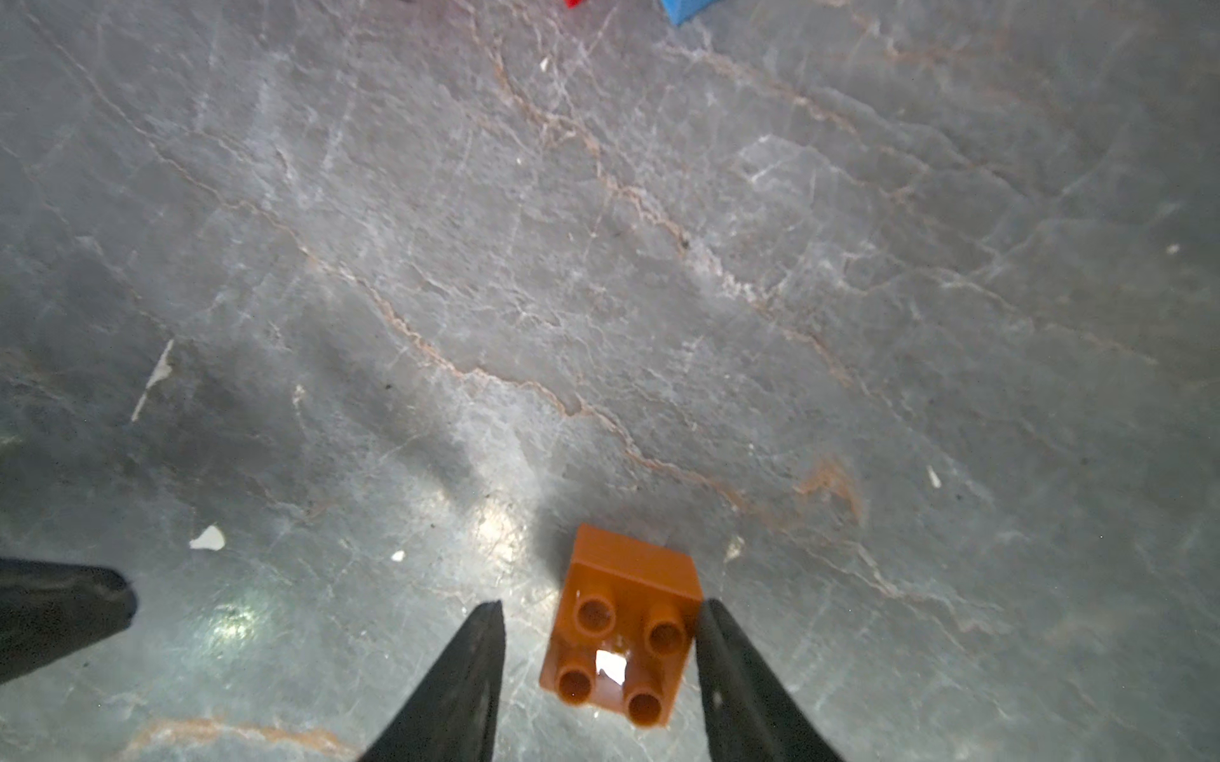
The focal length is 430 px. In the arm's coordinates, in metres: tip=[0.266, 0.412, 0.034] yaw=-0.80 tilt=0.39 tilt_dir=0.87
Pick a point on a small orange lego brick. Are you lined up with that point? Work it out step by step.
Small orange lego brick: at (623, 632)
Where the gripper would land: (600, 623)
Error right in the picture: about 0.005 m
Error up in the picture: about -0.002 m
Picture right, in the arm's axes = (cos(yaw), sin(yaw)) = (cos(-0.80), sin(-0.80)) = (0.697, -0.717)
Picture up, in the arm's axes = (-sin(yaw), cos(yaw)) = (0.717, 0.697)
Move = error right * picture right + error up * picture up = 0.005 * (0.697, -0.717) + (-0.002) * (0.717, 0.697) = (0.002, -0.005) m
New position = tip + move = (0.266, 0.412) + (0.002, -0.005) = (0.268, 0.407) m
Length of the move = sqrt(0.002^2 + (-0.005)^2) = 0.005 m
Lined up (within 0.02 m)? 0.005 < 0.02, so yes
